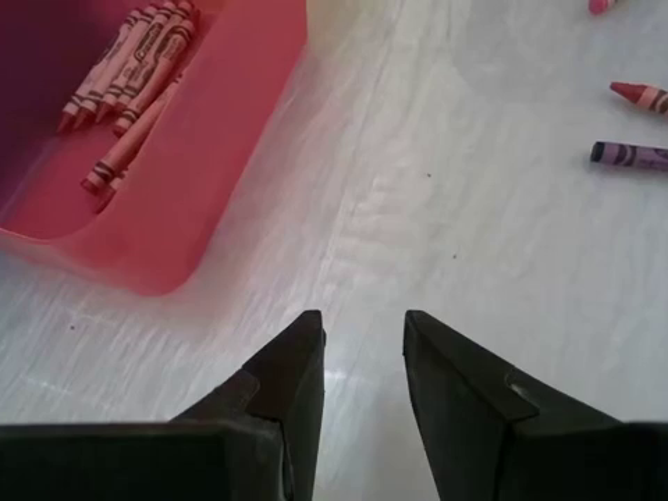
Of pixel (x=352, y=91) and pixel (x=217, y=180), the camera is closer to pixel (x=217, y=180).
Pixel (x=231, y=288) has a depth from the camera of 18.5 centimetres.
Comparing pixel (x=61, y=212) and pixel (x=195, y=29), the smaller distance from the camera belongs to pixel (x=61, y=212).
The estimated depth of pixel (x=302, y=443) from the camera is 7.3 centimetres.
